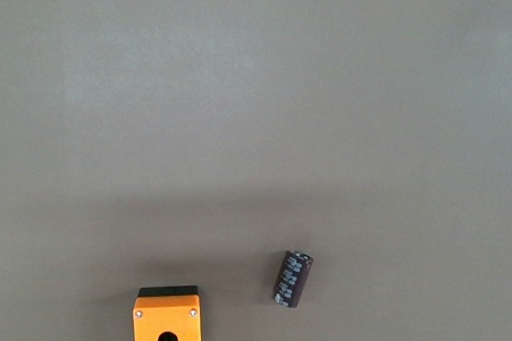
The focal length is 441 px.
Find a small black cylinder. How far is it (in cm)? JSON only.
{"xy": [291, 277], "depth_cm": 50.7}
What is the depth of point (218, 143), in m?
0.501
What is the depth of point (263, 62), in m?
0.485
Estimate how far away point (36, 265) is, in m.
0.523
